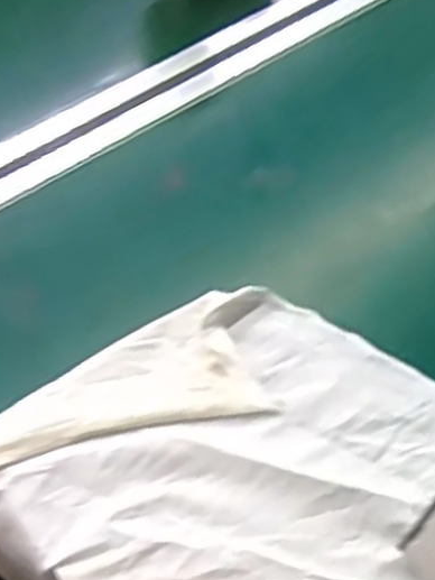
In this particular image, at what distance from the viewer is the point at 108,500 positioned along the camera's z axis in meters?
0.35

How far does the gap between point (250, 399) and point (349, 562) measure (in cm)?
8.8

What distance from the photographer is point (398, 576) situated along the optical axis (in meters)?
0.33

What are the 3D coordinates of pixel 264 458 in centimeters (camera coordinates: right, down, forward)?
(2.1, 7.7, 36.1)

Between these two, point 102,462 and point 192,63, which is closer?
point 102,462

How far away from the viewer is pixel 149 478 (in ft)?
1.17

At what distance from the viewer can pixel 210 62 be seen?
1.667 feet

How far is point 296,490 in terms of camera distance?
355 mm

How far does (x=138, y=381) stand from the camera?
37.9 cm

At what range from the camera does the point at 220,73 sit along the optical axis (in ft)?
1.65

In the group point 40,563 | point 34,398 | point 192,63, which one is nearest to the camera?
point 40,563

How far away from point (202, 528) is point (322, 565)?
5.4cm

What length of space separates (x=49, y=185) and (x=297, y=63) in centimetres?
19.5

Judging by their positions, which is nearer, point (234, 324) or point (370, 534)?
point (370, 534)

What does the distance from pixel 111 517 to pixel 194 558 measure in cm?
4.1

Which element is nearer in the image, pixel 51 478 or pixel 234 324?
pixel 51 478

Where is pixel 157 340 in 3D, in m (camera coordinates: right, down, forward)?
(-0.030, 0.025, 0.394)

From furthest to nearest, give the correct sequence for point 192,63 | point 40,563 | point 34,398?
1. point 192,63
2. point 34,398
3. point 40,563

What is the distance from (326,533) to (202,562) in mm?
57

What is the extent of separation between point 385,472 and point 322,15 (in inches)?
12.59

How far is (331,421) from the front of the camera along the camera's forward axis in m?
0.38

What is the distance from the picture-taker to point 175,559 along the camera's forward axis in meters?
0.34

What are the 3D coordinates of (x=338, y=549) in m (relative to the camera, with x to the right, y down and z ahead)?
(0.053, 0.114, 0.342)
